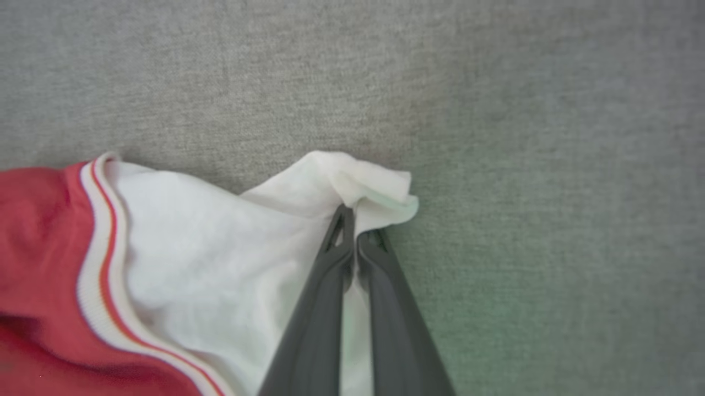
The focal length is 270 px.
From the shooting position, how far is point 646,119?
0.071m
